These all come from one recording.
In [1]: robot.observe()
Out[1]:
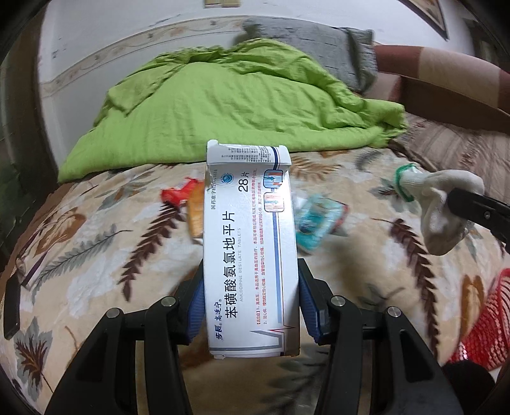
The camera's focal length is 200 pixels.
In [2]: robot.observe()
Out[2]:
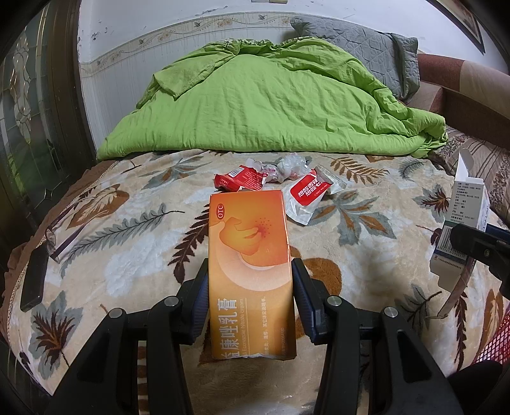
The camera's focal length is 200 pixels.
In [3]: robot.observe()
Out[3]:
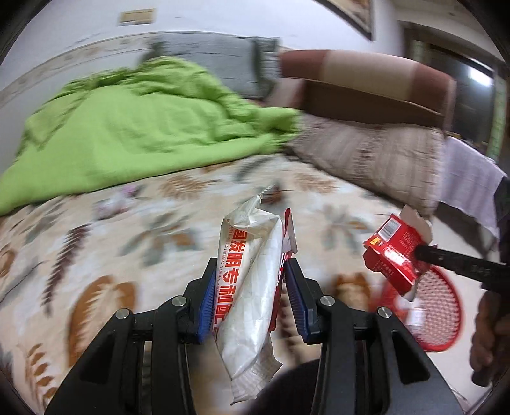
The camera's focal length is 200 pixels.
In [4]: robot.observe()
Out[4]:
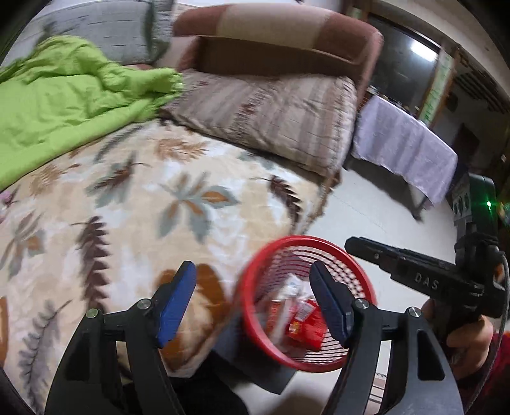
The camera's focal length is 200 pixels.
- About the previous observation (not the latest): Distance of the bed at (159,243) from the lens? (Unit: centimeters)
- Somewhere near 30.7 cm.
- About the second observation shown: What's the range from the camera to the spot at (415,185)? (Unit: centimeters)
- Estimated at 34.6 cm.
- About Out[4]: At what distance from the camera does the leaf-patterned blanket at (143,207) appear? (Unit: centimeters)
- The depth is 27.6 cm.
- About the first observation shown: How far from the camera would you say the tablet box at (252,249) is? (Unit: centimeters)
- Close to 10.0 cm.
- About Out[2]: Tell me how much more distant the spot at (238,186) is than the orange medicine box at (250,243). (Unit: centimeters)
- 21.2 cm.
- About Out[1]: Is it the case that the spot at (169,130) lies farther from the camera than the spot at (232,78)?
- no
